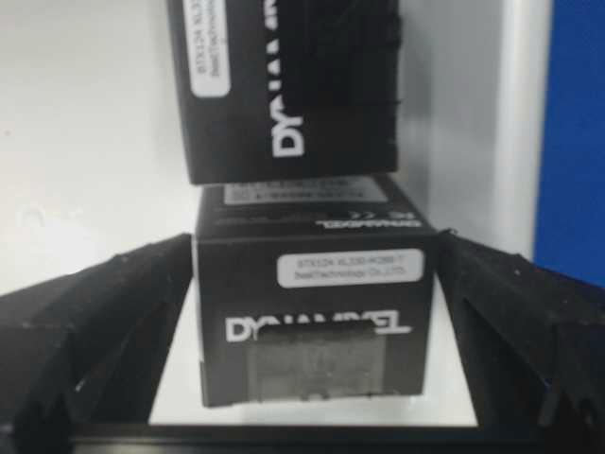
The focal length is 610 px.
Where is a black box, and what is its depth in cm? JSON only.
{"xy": [286, 82], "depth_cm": 13.5}
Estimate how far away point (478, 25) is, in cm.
17.0
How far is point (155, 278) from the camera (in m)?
0.128
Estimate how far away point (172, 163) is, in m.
0.194
